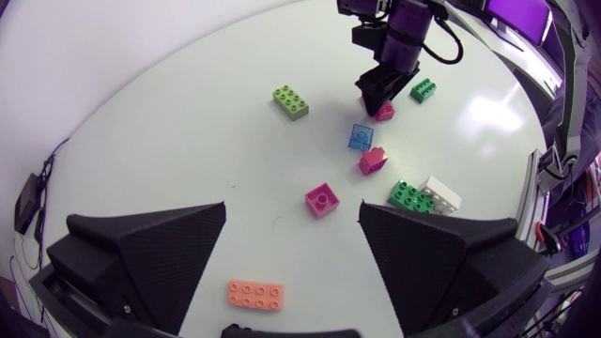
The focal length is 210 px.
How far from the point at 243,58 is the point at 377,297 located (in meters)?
0.51

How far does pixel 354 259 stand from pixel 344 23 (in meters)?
0.59

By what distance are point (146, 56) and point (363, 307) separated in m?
0.73

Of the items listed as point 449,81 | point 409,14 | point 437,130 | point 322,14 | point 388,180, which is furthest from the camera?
point 322,14

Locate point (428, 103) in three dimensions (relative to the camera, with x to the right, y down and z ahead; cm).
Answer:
(27.3, -9.7, 35.1)

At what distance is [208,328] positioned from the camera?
18.8 cm

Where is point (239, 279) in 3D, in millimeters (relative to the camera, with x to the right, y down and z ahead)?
(-62, 156, 225)

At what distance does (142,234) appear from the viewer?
47 millimetres

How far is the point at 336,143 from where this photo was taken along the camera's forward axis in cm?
31.7

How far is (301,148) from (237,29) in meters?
0.45

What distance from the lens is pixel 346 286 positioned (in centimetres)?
21.3

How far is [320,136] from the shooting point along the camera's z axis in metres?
0.32

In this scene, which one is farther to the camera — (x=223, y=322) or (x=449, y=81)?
(x=449, y=81)

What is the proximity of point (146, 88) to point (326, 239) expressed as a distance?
526mm

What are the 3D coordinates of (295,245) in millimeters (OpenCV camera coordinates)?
(6, 114, 246)

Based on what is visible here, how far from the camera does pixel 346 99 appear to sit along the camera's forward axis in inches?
14.27

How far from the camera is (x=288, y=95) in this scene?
1.138 feet

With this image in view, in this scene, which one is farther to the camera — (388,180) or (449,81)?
(449,81)

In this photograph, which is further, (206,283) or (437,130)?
(437,130)

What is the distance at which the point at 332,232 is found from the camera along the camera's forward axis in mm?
250

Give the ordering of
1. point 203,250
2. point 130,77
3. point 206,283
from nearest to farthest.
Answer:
point 203,250
point 206,283
point 130,77

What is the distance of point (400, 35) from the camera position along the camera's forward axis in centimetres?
21.3

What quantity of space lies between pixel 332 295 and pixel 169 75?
56.2cm
